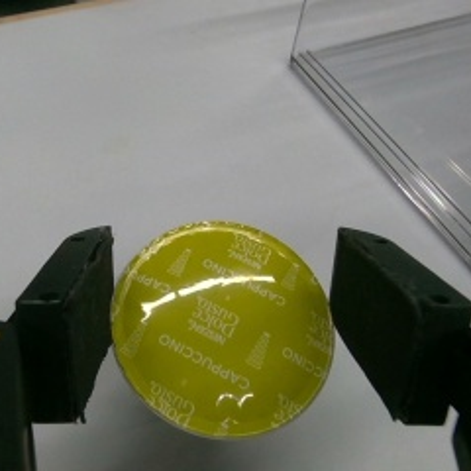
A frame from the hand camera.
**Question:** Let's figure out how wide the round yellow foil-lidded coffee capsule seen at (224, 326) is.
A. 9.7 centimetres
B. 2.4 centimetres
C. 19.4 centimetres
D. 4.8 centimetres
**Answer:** D

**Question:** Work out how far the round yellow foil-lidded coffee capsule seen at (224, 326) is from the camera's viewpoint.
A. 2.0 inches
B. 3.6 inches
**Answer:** B

